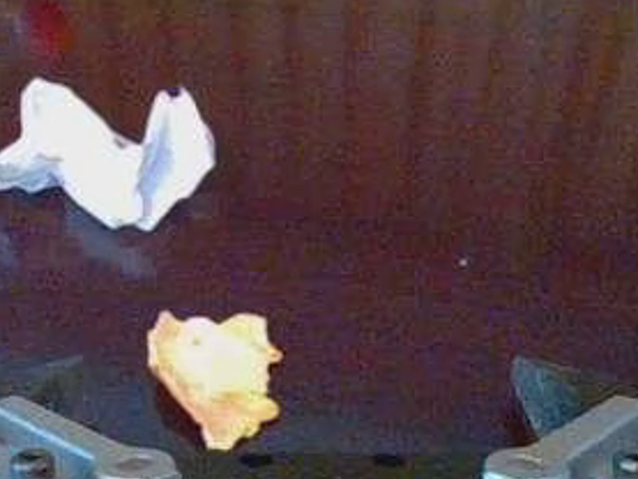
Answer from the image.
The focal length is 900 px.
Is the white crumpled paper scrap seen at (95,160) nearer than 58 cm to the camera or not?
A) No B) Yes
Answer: B
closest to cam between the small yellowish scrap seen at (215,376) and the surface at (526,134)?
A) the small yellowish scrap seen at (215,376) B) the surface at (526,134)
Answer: A
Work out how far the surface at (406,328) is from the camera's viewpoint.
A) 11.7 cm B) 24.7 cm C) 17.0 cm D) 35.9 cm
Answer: B
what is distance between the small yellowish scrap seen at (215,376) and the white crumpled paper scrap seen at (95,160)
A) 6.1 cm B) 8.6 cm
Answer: B
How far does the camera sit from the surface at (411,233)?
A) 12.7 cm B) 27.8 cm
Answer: B
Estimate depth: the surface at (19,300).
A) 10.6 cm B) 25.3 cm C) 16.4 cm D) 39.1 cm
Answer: B
